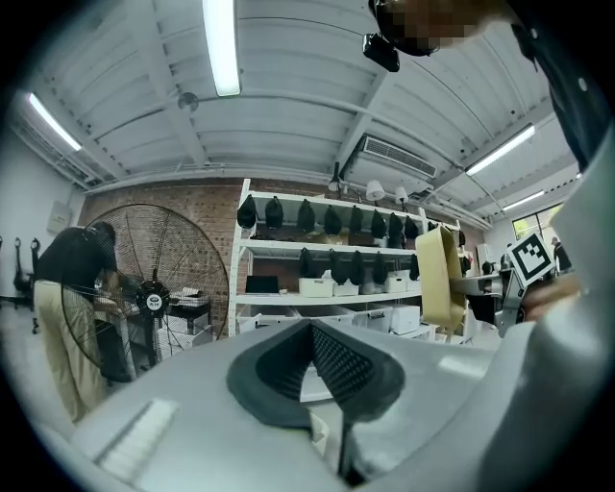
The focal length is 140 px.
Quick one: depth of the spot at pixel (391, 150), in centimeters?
140.9
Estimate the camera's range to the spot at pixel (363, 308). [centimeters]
141.5
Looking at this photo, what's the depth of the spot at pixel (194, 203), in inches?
65.0
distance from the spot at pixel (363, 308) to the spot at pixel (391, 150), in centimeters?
186.4
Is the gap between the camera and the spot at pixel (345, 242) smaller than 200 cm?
Yes
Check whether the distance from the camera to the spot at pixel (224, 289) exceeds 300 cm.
No
